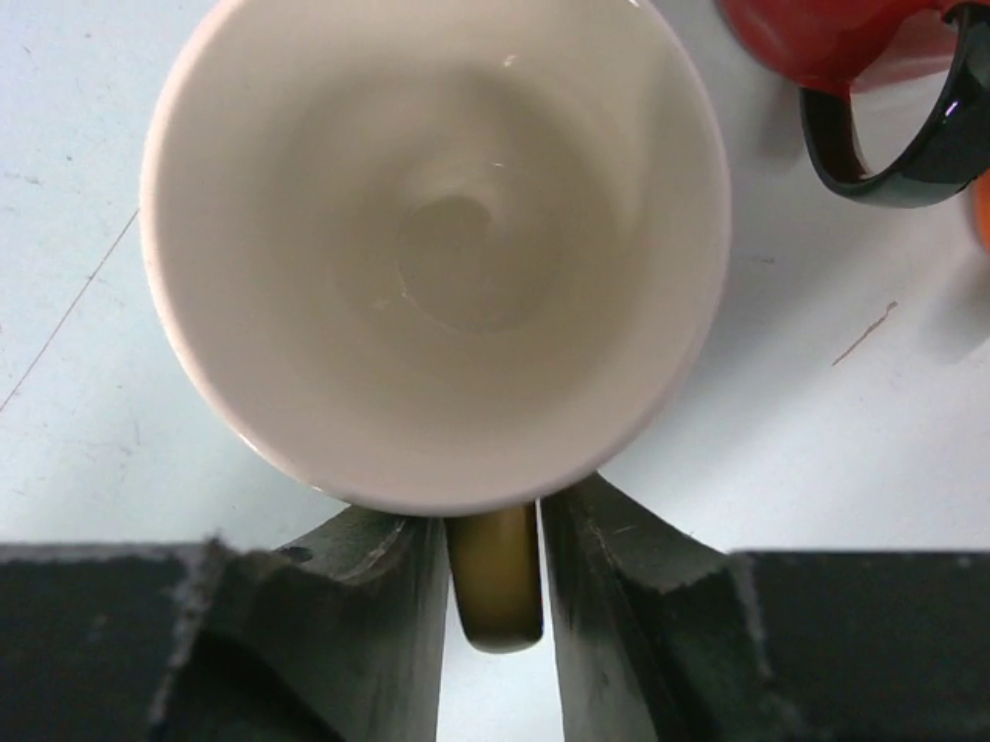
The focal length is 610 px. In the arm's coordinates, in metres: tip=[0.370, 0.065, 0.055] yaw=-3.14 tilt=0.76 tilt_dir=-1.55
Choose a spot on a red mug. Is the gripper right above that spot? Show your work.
Red mug: at (820, 42)
Going straight down, the gripper lands at: (496, 442)
Error right in the image ≈ 0.074 m
Error up in the image ≈ 0.094 m
Image right, in the arm's axes = (cos(yaw), sin(yaw)) = (cos(-3.14), sin(-3.14)) = (-1.000, -0.002)
Image up, in the arm's axes = (-sin(yaw), cos(yaw)) = (0.002, -1.000)
Move = error right * image right + error up * image up = 0.074 * (-1.000, -0.002) + 0.094 * (0.002, -1.000) = (-0.074, -0.094) m
Goal = tip + move = (0.370, 0.065) + (-0.074, -0.094) = (0.296, -0.029) m
Length of the move = sqrt((-0.074)^2 + (-0.094)^2) = 0.120 m
Lined up (within 0.02 m)? 0.120 >= 0.02, so no
